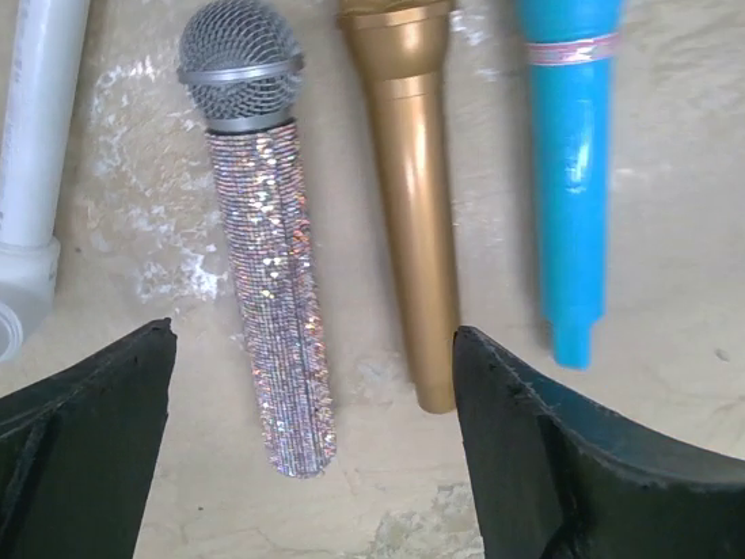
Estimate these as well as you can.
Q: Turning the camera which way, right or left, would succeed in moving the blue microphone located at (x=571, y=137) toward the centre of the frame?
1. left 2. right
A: 2. right
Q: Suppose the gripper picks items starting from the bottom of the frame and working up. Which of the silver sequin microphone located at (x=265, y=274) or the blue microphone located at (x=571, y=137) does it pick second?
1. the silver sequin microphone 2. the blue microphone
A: 2. the blue microphone
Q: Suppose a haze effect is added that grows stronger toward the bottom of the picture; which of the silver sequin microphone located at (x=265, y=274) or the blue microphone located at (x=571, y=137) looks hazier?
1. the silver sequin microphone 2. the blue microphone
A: 1. the silver sequin microphone
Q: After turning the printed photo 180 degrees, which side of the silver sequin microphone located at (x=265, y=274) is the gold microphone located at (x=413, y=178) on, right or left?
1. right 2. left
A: 2. left
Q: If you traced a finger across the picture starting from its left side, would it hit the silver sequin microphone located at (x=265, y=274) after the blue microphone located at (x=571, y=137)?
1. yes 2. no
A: 2. no
